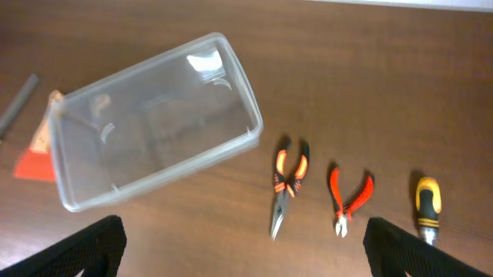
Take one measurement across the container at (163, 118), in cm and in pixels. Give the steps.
Real size ≈ 32.5 cm
Edge pixels: (53, 165), (248, 83)
Size in the image = √((248 - 53)² + (165 - 83)²) = 212 px
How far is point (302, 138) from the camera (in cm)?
44.6
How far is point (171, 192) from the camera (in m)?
0.447
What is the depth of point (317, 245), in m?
0.395
